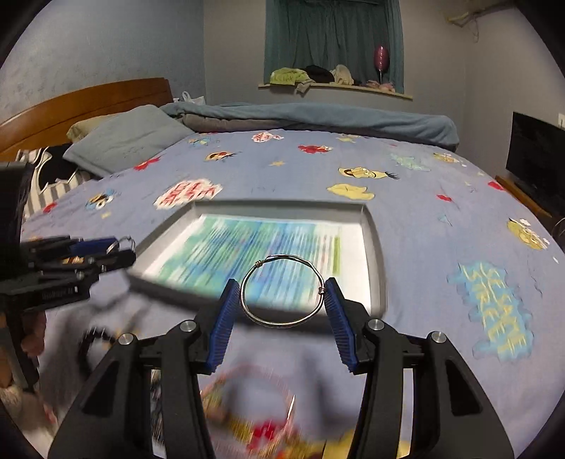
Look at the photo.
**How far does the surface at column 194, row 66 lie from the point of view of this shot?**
1.71 m

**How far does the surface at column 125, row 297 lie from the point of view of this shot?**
0.22 m

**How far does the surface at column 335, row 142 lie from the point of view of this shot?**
0.83 m

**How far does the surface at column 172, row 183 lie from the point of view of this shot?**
0.53 m

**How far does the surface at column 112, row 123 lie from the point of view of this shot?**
0.76 m

